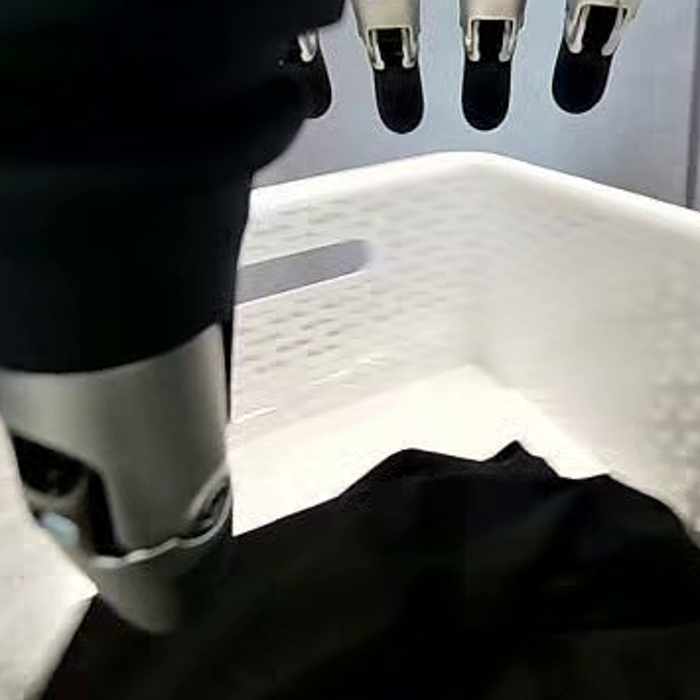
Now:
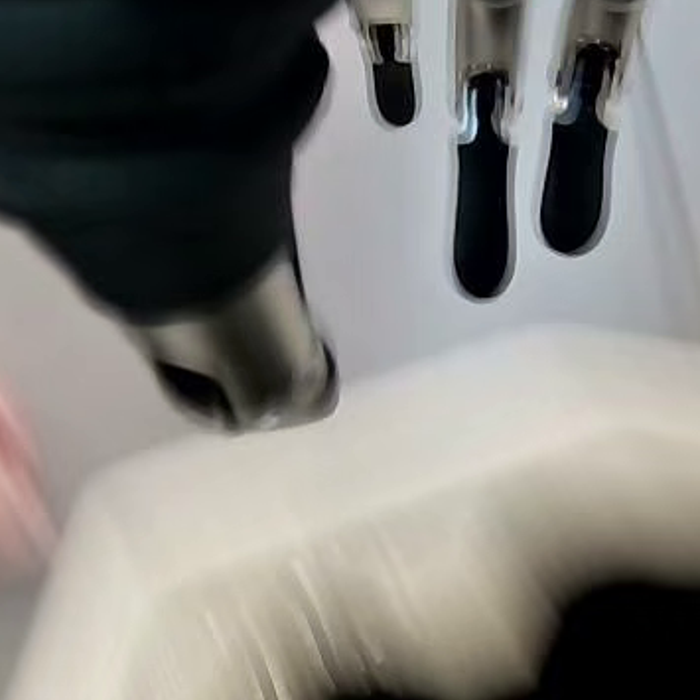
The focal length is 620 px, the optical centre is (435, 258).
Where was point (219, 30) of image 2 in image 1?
on the gripper
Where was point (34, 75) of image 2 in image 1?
on the gripper
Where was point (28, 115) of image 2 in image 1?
on the gripper
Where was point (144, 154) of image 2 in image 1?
on the gripper
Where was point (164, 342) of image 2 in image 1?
on the gripper
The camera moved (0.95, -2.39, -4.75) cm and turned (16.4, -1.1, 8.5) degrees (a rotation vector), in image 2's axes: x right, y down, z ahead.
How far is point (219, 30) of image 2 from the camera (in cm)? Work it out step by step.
Same point in image 1: it moves with the camera, so can't triangulate
Depth by eye: about 5.5 cm
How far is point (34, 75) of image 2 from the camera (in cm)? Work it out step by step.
Same point in image 1: it moves with the camera, so can't triangulate
Depth by eye: about 5.2 cm
